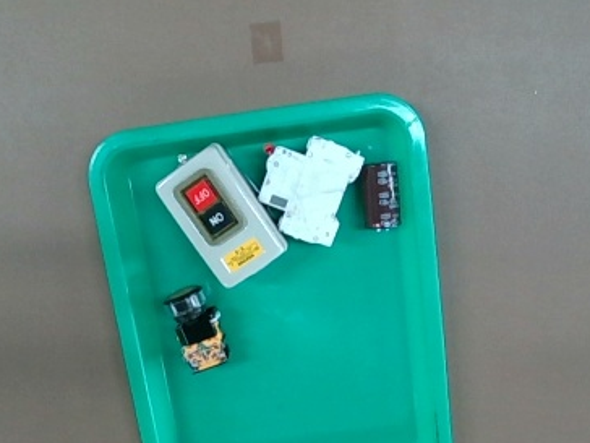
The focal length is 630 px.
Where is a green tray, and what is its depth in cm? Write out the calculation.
Position in the image: (295, 427)
Opposite edges: (117, 323), (439, 287)
Size in the image = sqrt((439 - 117)^2 + (323 - 287)^2) = 324 px
Real size: about 26.6 cm
Depth = focal length * real size / size in the image = 630 * 26.6 / 324 = 51.7 cm
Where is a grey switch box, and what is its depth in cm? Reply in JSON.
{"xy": [219, 213], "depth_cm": 47.8}
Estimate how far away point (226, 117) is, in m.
0.494
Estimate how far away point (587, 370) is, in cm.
54.5
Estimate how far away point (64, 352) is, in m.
0.554
